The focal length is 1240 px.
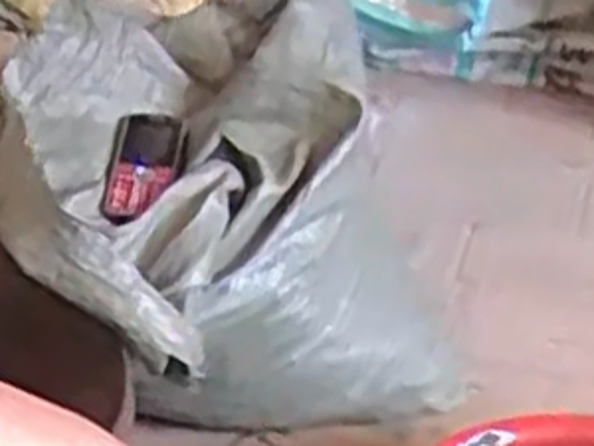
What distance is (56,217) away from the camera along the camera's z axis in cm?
87.9

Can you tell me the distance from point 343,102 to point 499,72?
0.726 m

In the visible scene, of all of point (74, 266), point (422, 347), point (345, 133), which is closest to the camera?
point (74, 266)

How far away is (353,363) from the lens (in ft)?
3.572

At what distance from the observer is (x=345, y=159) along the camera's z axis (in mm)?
988

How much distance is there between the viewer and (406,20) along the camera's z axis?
1.489m

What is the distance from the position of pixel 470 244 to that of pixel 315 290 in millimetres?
523

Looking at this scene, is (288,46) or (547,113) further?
(547,113)

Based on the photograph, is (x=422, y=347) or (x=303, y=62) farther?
(x=422, y=347)

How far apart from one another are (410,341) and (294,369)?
124 mm

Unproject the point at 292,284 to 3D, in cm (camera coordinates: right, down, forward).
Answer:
(-0.4, 4.9, 100.6)

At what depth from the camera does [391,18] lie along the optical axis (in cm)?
150.9

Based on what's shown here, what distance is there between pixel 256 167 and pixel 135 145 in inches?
4.68

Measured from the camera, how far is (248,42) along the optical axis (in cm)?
103.5

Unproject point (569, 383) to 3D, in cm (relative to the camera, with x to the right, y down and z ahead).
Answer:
(25.1, 14.8, 118.6)

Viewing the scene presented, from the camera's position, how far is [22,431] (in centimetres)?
33.5

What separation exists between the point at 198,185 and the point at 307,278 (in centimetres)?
11.9

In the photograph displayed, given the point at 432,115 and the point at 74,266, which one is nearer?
the point at 74,266

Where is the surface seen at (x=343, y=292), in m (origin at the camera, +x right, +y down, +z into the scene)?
(0.039, 0.058, 1.052)

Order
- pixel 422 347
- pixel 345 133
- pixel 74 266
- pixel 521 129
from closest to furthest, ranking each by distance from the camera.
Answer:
pixel 74 266
pixel 345 133
pixel 422 347
pixel 521 129

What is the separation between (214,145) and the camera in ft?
3.219

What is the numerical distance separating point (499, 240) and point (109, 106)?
60.3 centimetres

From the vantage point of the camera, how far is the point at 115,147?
100.3 centimetres
